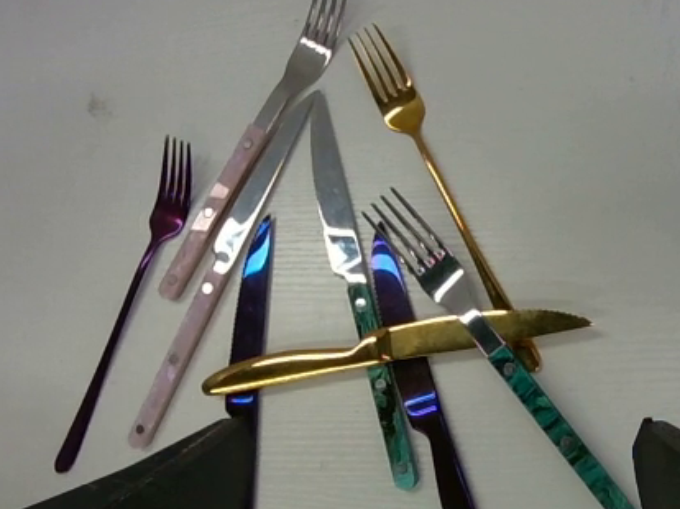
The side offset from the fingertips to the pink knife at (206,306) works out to 13.6 centimetres left.
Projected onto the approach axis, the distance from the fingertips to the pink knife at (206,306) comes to 18.0 centimetres.
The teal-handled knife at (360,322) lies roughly 21.5 centimetres from the fingertips.
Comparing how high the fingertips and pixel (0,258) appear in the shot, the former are lower.
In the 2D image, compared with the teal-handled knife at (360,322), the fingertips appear lower.
